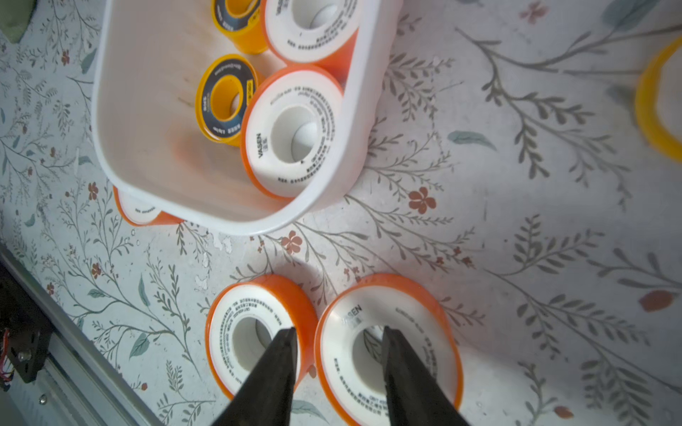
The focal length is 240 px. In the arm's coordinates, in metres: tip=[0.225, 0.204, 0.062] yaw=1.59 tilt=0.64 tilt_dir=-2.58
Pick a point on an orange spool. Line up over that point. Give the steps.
Orange spool: pixel (350, 321)
Where the gripper would land: (358, 320)
Offset right in the image ≈ -0.004 m
Offset up in the image ≈ -0.001 m
Image right, in the arm's axes = (cos(yaw), sin(yaw)) = (cos(1.59), sin(1.59)) = (-0.019, 1.000)
Image up, in the arm's axes = (-sin(yaw), cos(yaw)) = (-1.000, -0.019)
Move = offset right × image right + offset up × image up = -0.004 × (-0.019, 1.000) + (-0.001) × (-1.000, -0.019) = (0.001, -0.004) m
Target = tip + move = (0.225, 0.204) + (0.001, -0.004) = (0.226, 0.200) m
Length of the move = √(0.001² + (-0.004)²) = 0.004 m
Lined up to begin with (within 0.02 m)? 0.004 < 0.02, so yes
